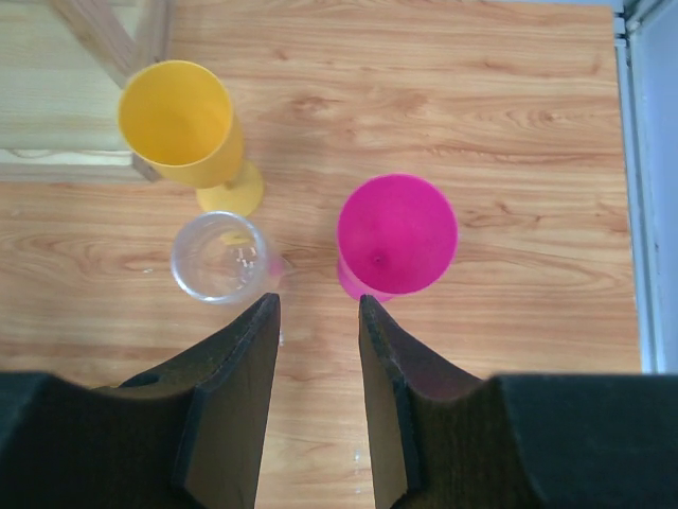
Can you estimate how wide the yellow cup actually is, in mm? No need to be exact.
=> 75
